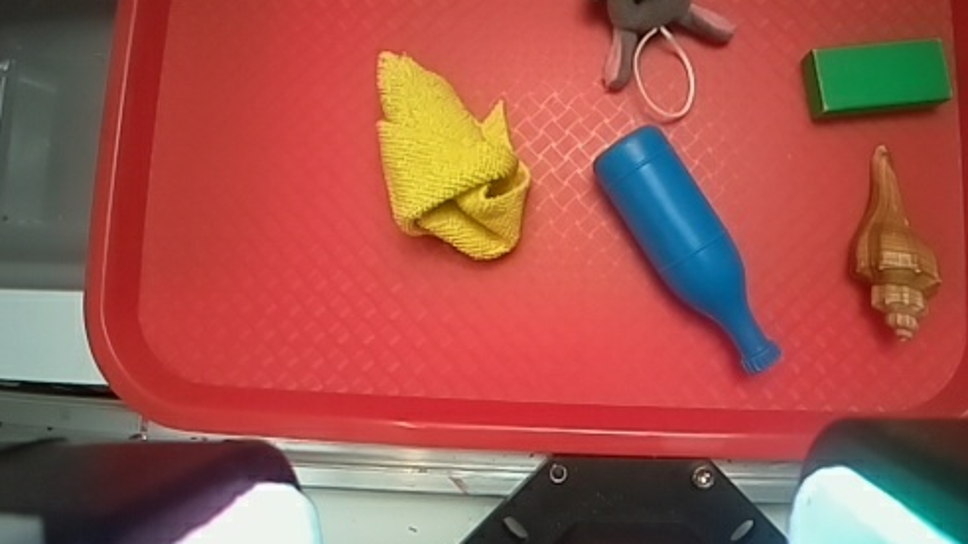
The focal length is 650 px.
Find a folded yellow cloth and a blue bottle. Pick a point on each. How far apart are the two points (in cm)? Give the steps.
Folded yellow cloth: at (448, 156), depth: about 26.9 cm
Blue bottle: at (681, 241), depth: about 25.9 cm
Difference across the image: about 10.0 cm
Depth difference = 26.9 - 25.9 = 1.0 cm
Distance = sqrt(difference across the image^2 + depth difference^2) = sqrt(10.0^2 + 1.0^2) = 10.0 cm
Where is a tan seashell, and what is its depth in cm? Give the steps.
Pixel: (894, 249)
Edges: (851, 261), (916, 232)
Apparent span = sqrt((916 - 851)^2 + (261 - 232)^2) = 71 px
Actual span: about 2.8 cm
Depth = focal length * actual span / apparent span = 650 * 2.8 / 71 = 25.6 cm
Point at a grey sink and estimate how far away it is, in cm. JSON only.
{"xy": [12, 142], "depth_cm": 30.5}
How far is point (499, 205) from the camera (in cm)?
27.2
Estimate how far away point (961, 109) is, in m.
0.291
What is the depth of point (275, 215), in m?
0.296
